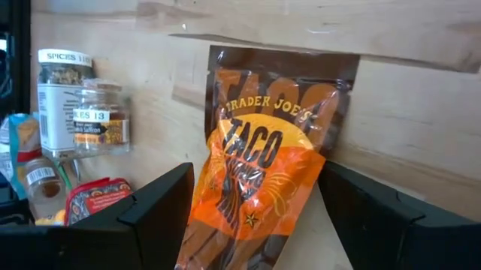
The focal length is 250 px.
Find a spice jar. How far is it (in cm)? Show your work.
Location: (101, 113)
Opposite edges: (101, 79), (101, 154)
Size in pixels = 154 - 79 = 75 px
Real size ≈ 6.1 cm
Distance from the camera = focal length * real size / size in pixels = 250 * 6.1 / 75 = 20.3 cm
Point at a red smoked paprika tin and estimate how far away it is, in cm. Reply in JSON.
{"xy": [99, 193], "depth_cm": 19.4}
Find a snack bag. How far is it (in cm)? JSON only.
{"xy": [278, 94], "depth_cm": 11.7}
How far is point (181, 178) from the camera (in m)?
0.087
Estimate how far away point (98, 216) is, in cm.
6.2
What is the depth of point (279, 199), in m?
0.103
